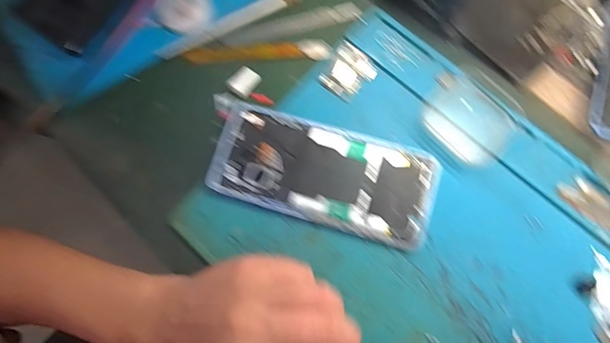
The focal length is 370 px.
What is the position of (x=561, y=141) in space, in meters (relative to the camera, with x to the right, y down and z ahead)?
(0.204, -0.024, 0.284)

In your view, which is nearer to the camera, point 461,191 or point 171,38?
point 461,191

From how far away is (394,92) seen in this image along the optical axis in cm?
29.9

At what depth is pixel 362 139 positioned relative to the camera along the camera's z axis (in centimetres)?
28.7

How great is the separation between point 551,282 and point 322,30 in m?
0.27

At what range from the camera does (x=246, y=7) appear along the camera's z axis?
32.6cm

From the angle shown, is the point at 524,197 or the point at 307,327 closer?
the point at 307,327

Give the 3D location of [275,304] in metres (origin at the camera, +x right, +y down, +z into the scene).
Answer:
(-0.016, 0.074, 0.207)

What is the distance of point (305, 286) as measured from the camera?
0.22 meters

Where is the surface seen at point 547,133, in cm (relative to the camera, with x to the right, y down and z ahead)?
(19.5, -3.1, 28.8)

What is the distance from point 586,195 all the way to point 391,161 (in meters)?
0.15

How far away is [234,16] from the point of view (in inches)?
12.85

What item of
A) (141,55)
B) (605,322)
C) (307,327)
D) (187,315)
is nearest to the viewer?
(307,327)

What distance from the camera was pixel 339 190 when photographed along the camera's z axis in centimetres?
27.6

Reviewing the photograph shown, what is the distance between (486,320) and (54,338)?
52.1cm

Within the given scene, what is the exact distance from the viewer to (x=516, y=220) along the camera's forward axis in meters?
0.27

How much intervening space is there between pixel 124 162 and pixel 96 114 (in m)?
0.05

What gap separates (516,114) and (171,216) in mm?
281

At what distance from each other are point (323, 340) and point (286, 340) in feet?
0.07

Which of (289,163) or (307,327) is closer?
(307,327)

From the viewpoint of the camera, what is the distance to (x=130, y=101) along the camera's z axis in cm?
32.1

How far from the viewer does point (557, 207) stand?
270mm

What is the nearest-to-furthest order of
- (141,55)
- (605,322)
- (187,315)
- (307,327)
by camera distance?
(307,327), (187,315), (605,322), (141,55)
